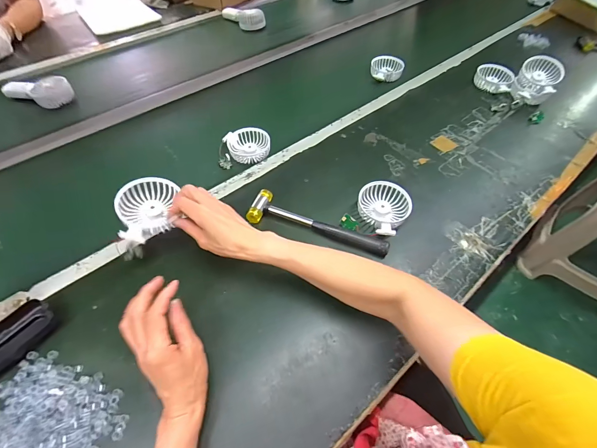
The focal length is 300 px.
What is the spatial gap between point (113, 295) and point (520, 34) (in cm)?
129.0

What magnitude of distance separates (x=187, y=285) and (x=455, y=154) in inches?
22.80

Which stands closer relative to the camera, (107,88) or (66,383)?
(66,383)

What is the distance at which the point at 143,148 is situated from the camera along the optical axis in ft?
2.50

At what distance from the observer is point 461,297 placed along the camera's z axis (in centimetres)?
44.9

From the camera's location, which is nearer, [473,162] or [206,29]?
[473,162]

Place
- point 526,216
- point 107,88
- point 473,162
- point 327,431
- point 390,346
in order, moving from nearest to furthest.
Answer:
point 327,431 < point 390,346 < point 526,216 < point 473,162 < point 107,88

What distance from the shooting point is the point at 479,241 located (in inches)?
19.77

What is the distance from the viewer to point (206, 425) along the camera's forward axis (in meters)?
0.35

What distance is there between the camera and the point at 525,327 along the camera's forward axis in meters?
1.08

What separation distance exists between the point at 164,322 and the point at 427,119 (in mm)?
671

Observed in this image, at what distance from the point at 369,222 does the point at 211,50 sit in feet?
3.54

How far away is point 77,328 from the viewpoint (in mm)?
416

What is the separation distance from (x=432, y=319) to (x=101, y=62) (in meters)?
1.20

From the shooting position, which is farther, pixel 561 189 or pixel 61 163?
pixel 61 163

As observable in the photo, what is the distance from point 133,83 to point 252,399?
45.02 inches

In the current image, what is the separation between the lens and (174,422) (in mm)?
316

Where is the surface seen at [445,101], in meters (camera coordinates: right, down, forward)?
(0.359, -0.299, 0.721)

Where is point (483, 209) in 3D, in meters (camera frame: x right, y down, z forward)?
(0.346, -0.028, 0.550)

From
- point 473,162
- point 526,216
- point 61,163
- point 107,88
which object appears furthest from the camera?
point 107,88

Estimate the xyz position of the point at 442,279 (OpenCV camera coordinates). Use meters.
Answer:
(0.226, 0.086, 0.463)

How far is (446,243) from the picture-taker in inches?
19.95

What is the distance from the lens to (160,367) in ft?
1.03
